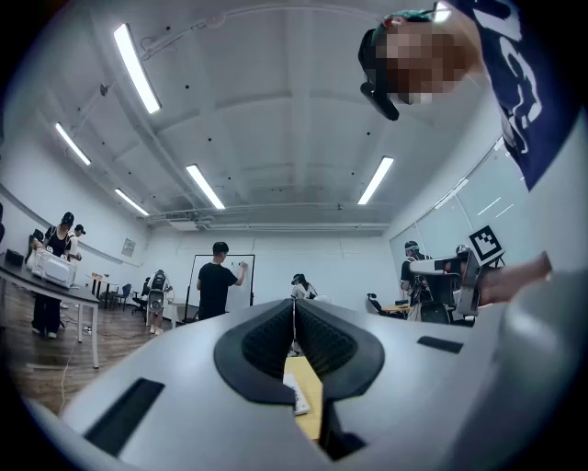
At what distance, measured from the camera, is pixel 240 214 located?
4214mm

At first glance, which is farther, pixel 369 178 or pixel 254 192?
pixel 254 192

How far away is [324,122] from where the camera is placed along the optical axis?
7.238 feet

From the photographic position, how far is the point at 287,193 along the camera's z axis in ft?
13.121

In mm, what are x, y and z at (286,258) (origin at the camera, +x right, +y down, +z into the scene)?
(-205, 673, 3769)

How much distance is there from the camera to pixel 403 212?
302.0cm

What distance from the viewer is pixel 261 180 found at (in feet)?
11.481

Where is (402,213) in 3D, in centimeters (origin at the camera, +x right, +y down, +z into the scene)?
(285.0, -51.5, 306.3)

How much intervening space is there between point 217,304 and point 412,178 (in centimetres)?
455.3

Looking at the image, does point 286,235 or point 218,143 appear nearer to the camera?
point 218,143

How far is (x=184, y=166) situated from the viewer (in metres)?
2.640

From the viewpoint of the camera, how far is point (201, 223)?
3.655 metres

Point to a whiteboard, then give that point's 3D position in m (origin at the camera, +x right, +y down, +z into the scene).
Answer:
(241,296), at (-0.780, 0.940, 1.890)

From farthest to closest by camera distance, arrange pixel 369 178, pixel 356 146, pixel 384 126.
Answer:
1. pixel 369 178
2. pixel 356 146
3. pixel 384 126

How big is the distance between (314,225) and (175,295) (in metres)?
4.662

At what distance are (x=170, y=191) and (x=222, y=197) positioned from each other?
1625 millimetres

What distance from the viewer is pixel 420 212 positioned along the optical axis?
2443mm

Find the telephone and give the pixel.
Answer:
(296,392)

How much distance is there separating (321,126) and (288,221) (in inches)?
104.51
